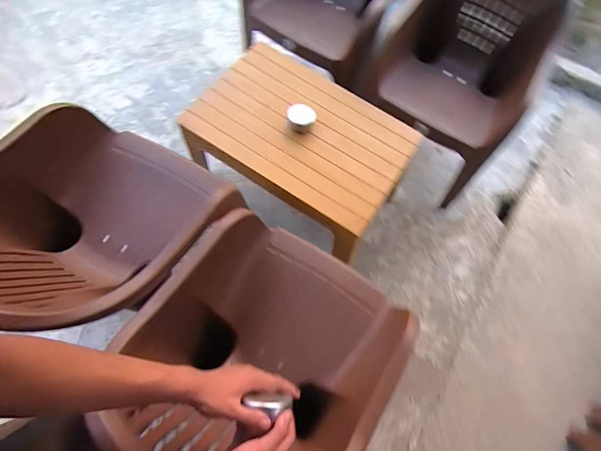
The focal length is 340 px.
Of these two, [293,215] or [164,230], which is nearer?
[164,230]

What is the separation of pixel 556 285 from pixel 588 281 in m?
0.14

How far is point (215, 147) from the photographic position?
45.12 inches

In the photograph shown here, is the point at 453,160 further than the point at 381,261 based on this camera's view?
Yes

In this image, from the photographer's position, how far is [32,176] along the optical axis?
1.02 m

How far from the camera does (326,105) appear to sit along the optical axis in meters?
1.19

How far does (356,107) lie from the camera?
1196 mm

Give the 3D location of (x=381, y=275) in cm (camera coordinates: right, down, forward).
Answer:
(34.3, 21.1, 139.9)

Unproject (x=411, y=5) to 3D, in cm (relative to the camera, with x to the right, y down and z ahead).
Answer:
(42.7, -84.5, 127.0)

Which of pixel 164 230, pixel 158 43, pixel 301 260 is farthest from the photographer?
pixel 158 43

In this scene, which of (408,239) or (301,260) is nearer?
(301,260)

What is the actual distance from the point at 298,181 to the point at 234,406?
2.347 ft

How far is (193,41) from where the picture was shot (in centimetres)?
189.7

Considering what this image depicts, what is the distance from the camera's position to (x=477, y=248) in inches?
56.77

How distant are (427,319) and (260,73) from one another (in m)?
1.13

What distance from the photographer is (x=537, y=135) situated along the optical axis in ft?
5.33

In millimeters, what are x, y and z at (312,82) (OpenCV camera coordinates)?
(46, -508, 1216)

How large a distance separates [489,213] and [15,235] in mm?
1695

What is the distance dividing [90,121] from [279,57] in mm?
632

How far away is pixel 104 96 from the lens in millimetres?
1744

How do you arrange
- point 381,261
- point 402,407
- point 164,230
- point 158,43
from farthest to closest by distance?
1. point 158,43
2. point 381,261
3. point 402,407
4. point 164,230

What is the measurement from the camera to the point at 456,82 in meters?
1.37

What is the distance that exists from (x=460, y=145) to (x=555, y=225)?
73.0 cm
